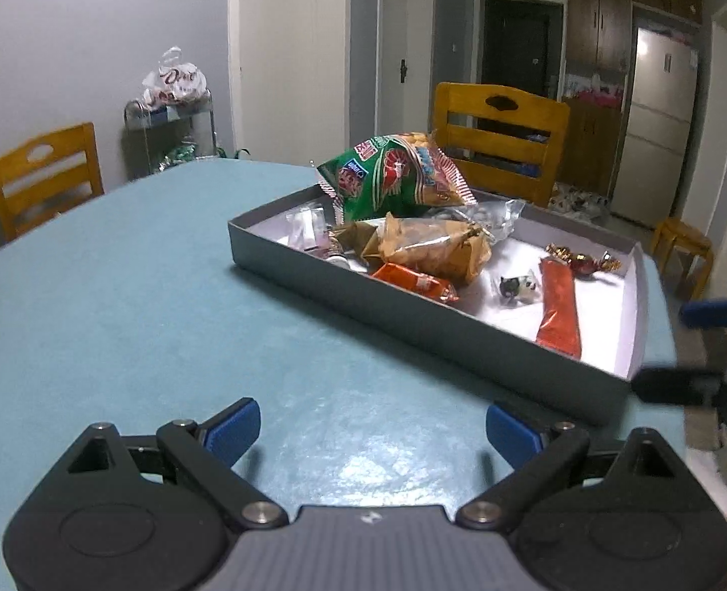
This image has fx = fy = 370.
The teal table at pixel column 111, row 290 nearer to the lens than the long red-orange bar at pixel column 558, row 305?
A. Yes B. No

B

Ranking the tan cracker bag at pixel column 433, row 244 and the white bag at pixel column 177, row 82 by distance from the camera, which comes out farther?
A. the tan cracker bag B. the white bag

B

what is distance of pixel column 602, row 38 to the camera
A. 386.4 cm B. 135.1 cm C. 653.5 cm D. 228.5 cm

D

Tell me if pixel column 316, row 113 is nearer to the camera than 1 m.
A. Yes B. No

B

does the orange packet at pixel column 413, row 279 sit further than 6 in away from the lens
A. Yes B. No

A

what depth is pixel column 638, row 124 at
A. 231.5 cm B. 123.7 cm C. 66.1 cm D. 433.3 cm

A

